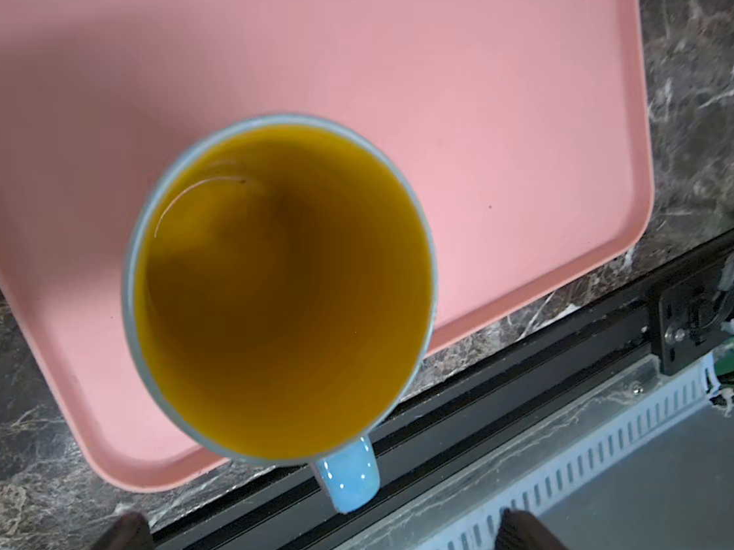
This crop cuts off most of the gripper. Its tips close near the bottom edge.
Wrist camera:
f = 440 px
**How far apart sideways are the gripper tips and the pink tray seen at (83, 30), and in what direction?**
Left: 9.8 cm.

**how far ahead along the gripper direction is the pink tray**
15.0 cm.

